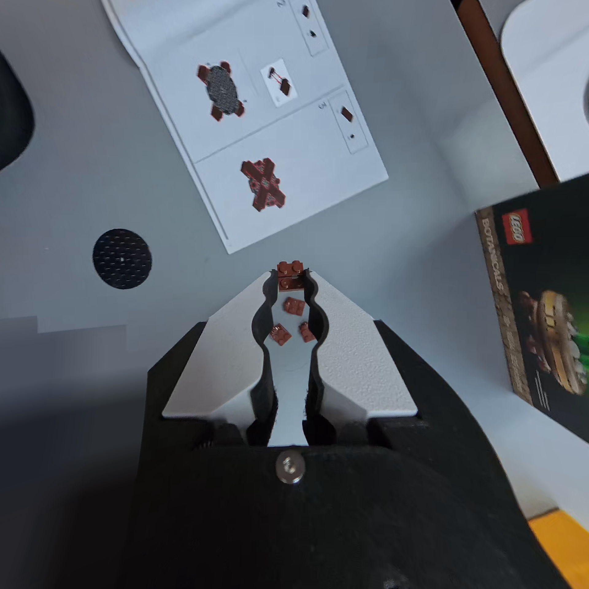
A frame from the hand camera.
In this image, the depth of pixel [203, 232] is roughly two hundred fifty-eight millimetres.
Looking through the camera, pixel [475, 392] is about two hundred fifty-nine millimetres away.
The depth at pixel [499, 267] is two hundred twenty-six millimetres.
